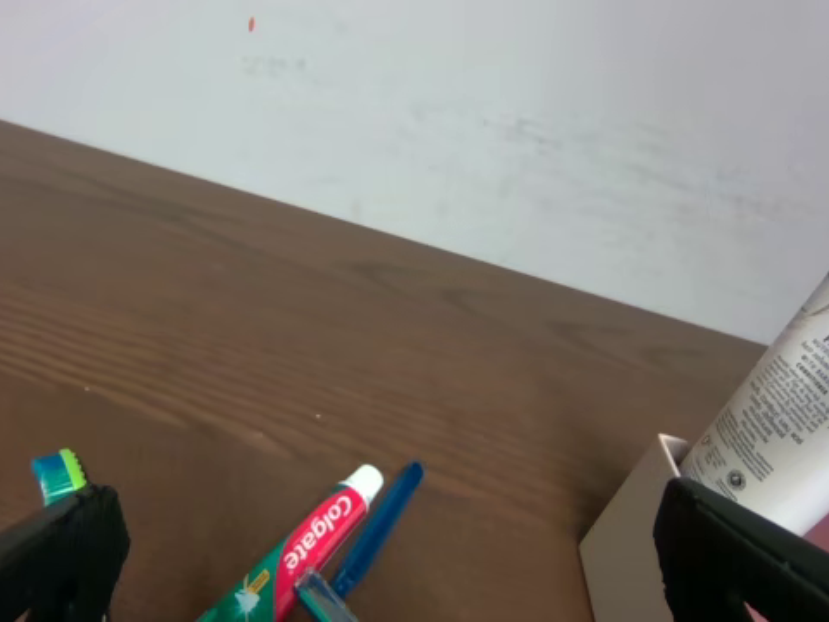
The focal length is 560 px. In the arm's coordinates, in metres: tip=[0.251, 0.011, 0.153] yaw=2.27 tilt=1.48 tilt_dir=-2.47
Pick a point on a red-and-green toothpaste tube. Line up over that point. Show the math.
Red-and-green toothpaste tube: pixel (263, 579)
Where the gripper would land: below the image
Offset right in the image ≈ -0.006 m
Offset up in the image ≈ 0.081 m
Image right, in the arm's axes = (cos(yaw), sin(yaw)) = (cos(2.27), sin(2.27)) = (-0.644, 0.765)
Image up, in the arm's axes = (-sin(yaw), cos(yaw)) = (-0.765, -0.644)
Move = offset right * image right + offset up * image up = -0.006 * (-0.644, 0.765) + 0.081 * (-0.765, -0.644) = (-0.058, -0.057) m
New position = tip + move = (0.251, 0.011) + (-0.058, -0.057) = (0.193, -0.046) m
Length of the move = sqrt((-0.058)^2 + (-0.057)^2) = 0.081 m
Lined up before the move (within 0.02 m)? 0.081 >= 0.02, so no
